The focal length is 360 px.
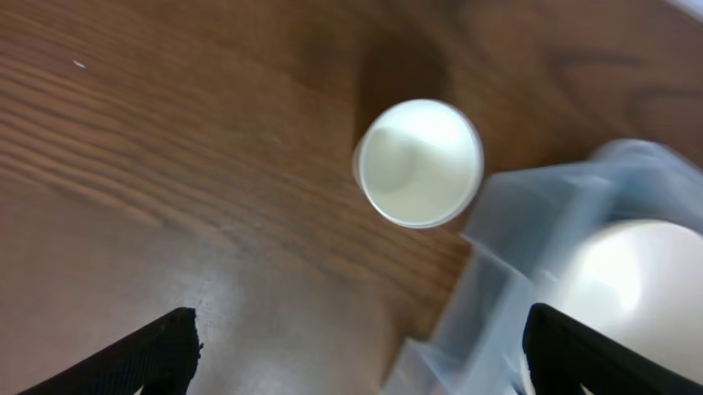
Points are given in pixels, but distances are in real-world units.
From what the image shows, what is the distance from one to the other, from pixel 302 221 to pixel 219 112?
10.8 centimetres

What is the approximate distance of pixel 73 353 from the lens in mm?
271

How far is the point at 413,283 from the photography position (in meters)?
0.32

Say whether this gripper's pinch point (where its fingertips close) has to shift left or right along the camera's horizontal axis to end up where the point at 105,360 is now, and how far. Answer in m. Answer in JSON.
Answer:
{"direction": "left", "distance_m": 0.045}

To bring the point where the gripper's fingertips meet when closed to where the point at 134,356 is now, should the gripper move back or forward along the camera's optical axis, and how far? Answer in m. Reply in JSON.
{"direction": "back", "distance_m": 0.026}

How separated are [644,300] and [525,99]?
0.19 m

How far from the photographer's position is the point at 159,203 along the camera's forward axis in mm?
276

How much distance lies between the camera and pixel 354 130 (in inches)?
11.79

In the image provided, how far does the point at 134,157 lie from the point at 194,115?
5.5 centimetres

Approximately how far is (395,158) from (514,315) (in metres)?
0.15

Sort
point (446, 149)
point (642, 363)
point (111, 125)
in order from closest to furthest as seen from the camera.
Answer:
point (642, 363), point (446, 149), point (111, 125)

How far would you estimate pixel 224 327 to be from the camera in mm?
292

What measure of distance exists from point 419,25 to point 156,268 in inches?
11.50

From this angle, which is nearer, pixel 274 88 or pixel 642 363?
pixel 642 363

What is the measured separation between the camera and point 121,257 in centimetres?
27.2

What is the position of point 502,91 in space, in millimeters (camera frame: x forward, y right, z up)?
(321, 134, 97)

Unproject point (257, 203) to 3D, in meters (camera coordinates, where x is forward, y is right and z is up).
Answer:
(0.290, -0.079, -0.004)

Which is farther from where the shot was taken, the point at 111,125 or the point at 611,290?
the point at 611,290

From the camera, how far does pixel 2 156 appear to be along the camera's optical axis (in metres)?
0.25

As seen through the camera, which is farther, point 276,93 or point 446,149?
point 276,93

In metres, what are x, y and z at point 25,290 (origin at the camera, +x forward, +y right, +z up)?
(0.262, -0.244, -0.068)

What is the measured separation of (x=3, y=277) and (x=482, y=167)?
38.8cm

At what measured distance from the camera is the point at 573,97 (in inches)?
13.19

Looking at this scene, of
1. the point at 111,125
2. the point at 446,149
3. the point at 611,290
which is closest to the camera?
the point at 446,149

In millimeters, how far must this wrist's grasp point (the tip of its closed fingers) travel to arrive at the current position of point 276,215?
209

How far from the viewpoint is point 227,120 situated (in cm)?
28.0

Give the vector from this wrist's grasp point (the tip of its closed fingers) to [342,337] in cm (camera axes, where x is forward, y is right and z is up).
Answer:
(21.8, -1.0, -8.9)
